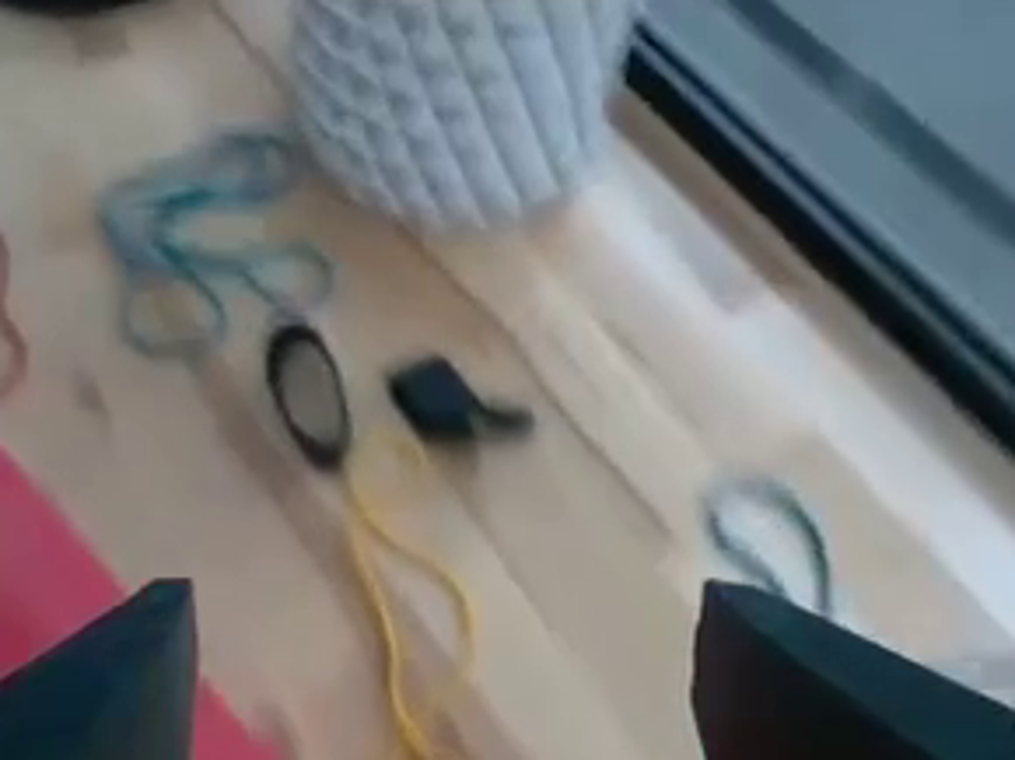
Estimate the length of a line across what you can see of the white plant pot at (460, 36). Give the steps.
True span ≈ 12.2 cm
Opposite edges: (295, 47), (628, 40)
Span in pixels = √((628 − 295)² + (47 − 40)²) = 333 px
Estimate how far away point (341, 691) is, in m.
0.353
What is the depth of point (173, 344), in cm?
42.3
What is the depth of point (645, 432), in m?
0.410
